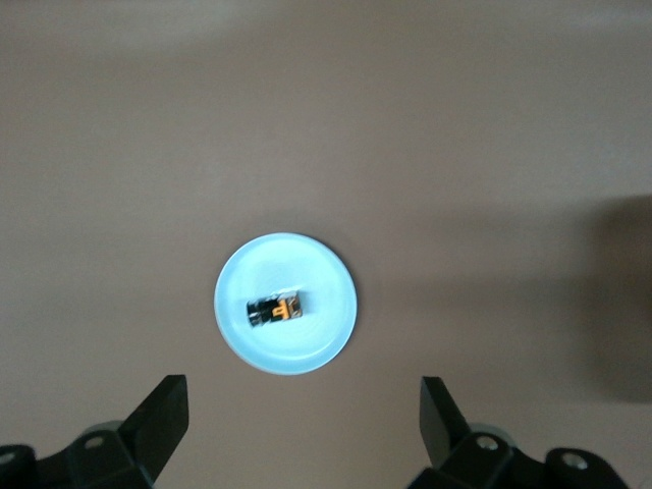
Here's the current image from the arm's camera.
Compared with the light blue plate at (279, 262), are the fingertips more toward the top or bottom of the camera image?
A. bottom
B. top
A. bottom
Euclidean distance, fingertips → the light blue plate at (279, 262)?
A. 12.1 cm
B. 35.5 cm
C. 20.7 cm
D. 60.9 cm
B. 35.5 cm
